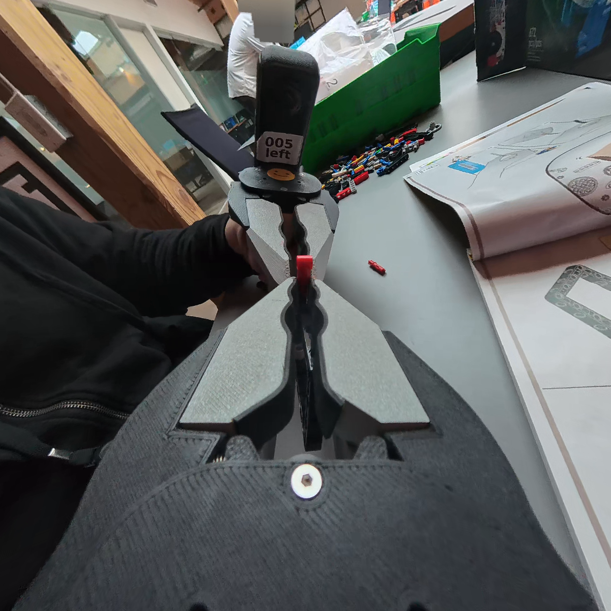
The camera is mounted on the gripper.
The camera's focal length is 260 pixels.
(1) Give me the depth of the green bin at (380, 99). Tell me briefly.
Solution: The green bin at (380, 99) sits 18 inches from the camera.
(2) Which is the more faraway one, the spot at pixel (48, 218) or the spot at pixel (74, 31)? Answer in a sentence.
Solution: Of the pair the spot at pixel (48, 218) and the spot at pixel (74, 31), the one farther out is the spot at pixel (74, 31).
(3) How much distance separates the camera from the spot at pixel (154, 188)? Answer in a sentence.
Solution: The range from the camera to the spot at pixel (154, 188) is 33 inches.
